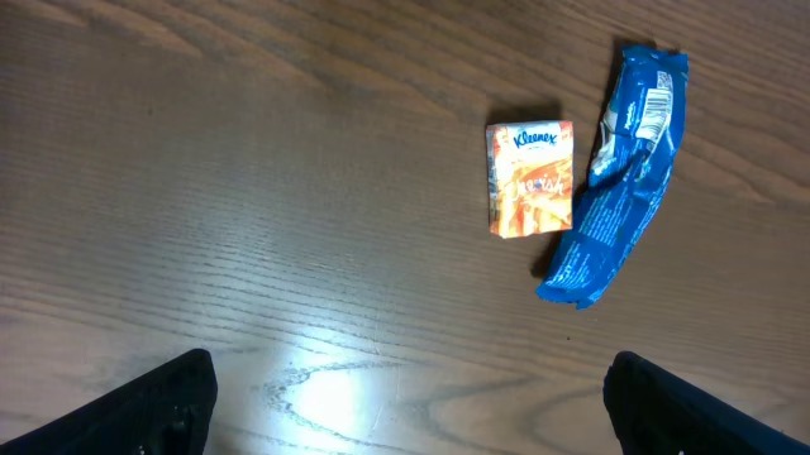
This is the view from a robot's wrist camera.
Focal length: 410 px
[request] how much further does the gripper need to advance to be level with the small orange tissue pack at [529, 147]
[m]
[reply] It's 0.186 meters.
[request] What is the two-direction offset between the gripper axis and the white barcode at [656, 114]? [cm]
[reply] You'd move 16.6 centimeters to the right and 2.1 centimeters up.
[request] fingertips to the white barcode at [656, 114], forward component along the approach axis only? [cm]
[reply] About 20.8 centimeters along the axis.
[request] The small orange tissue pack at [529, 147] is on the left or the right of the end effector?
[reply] Hmm, right.
